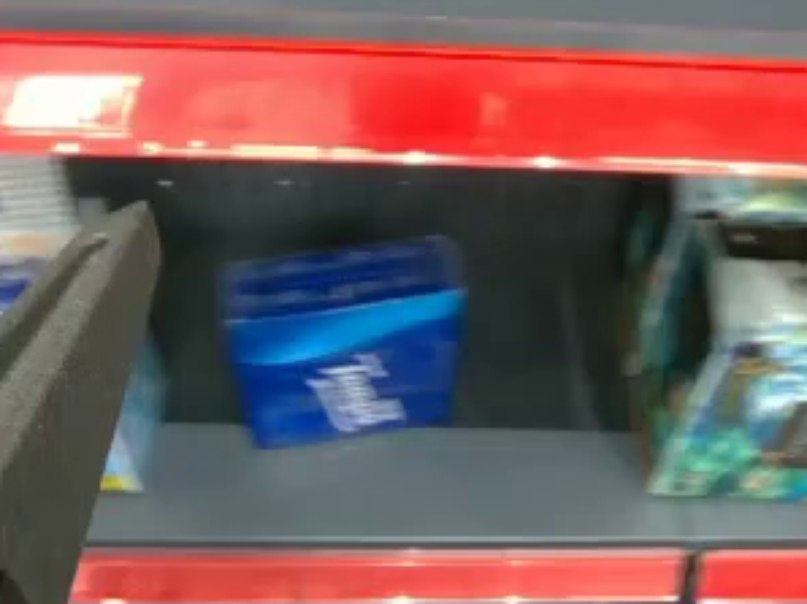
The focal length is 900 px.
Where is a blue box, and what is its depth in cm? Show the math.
Location: (345, 318)
Endpoints: (234, 358), (459, 328)
Apparent size = sqrt((459 - 234)**2 + (358 - 328)**2) = 227 px
Actual size ~ 14.5 cm
Depth = focal length * actual size / apparent size = 900 * 14.5 / 227 = 57.5 cm
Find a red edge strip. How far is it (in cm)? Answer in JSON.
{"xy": [746, 578], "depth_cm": 63.6}
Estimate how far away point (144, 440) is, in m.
0.635
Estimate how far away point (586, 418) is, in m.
0.680
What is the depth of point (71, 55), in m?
0.289
